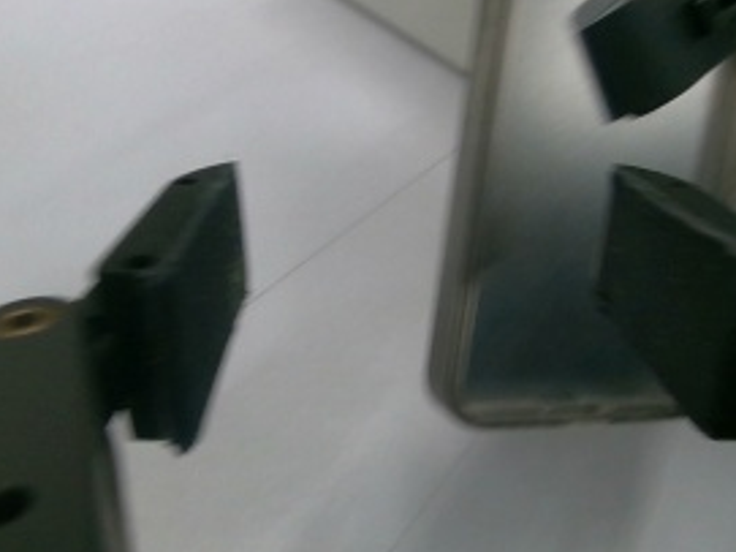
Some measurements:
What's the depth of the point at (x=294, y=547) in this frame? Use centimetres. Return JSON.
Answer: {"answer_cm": 17.1}
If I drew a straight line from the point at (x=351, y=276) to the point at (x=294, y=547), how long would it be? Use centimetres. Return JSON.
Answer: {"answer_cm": 10.2}
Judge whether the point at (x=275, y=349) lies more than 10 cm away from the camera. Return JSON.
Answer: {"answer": true}
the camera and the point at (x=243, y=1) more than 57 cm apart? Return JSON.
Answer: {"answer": false}
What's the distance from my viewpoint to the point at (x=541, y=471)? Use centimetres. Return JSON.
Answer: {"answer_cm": 19.9}
